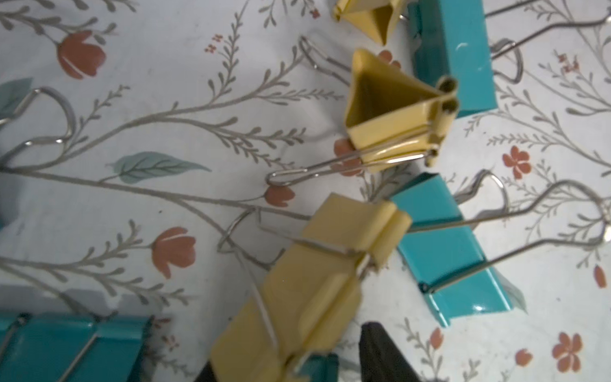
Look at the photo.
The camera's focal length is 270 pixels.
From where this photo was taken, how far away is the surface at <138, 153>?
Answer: 9.6 centimeters or so.
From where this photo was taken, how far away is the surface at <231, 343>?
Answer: 6.8 centimeters or so.
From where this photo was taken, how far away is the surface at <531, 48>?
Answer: 13.2 centimeters or so.
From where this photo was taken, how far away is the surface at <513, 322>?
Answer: 12.0 centimeters or so.
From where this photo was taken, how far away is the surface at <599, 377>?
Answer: 12.6 centimeters or so.
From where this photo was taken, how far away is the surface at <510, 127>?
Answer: 12.6 centimeters or so.
